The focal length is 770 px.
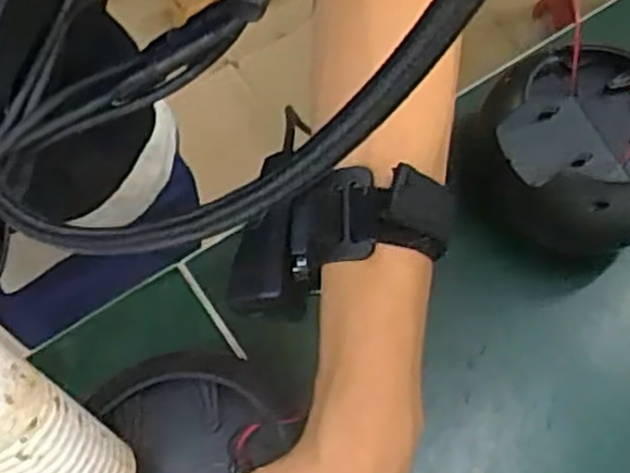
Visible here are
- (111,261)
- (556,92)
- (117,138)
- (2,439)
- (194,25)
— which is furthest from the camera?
(111,261)

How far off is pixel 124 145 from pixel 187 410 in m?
0.144

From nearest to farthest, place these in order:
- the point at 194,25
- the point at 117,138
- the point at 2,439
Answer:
the point at 2,439
the point at 194,25
the point at 117,138

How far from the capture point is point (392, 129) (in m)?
0.284

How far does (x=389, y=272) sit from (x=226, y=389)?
126 mm

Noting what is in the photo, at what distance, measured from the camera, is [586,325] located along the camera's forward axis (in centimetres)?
47.7

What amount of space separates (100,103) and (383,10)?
0.403 feet

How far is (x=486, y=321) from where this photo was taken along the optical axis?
470mm

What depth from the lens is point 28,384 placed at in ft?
0.924

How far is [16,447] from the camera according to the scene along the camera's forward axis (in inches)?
11.09

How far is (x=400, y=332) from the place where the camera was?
0.280m

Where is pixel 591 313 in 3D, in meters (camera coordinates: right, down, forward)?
(0.175, 0.049, 0.479)

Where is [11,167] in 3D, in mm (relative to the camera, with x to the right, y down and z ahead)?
(-124, -29, 324)

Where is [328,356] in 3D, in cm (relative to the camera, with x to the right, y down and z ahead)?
(0.5, 4.4, 29.0)

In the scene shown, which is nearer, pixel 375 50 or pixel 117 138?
pixel 375 50

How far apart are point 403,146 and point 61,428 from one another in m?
0.164

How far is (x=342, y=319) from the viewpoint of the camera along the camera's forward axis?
0.289 metres

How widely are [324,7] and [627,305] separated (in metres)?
0.288

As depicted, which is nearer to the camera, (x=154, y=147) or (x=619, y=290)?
(x=154, y=147)

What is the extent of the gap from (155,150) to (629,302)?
0.304 metres

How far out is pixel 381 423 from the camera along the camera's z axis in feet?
0.894

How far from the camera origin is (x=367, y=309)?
28.2 centimetres

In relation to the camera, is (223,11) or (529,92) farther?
(529,92)
